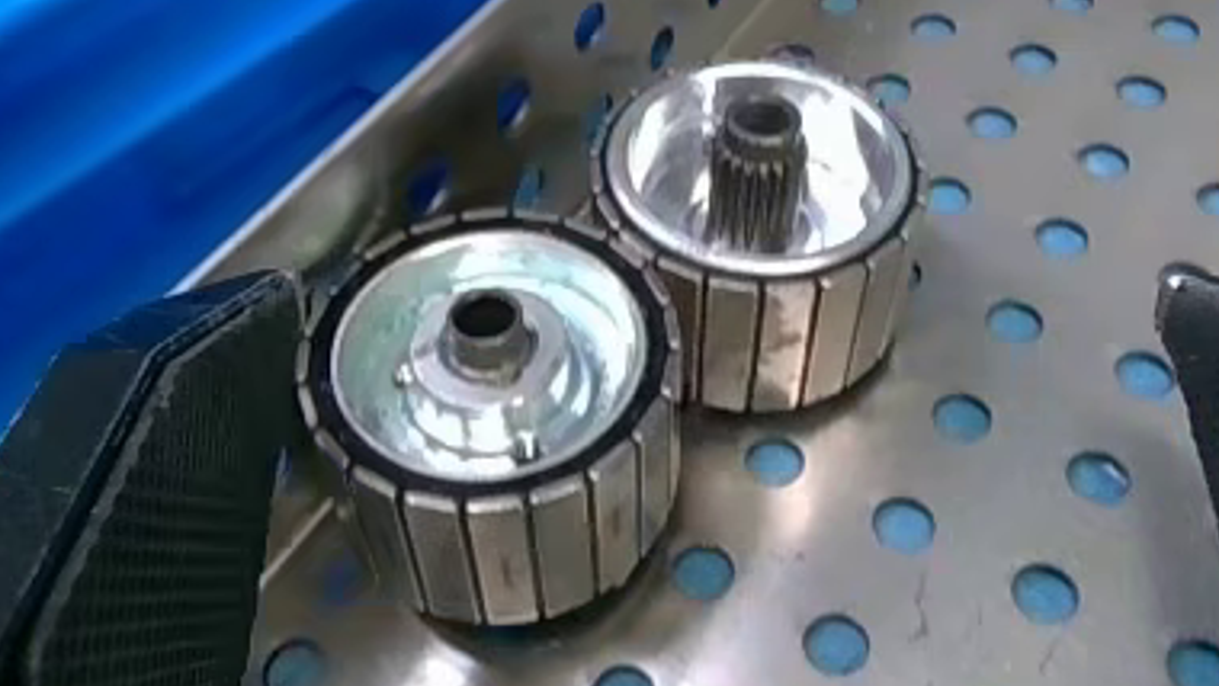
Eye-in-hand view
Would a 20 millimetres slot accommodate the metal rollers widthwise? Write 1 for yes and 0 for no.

0

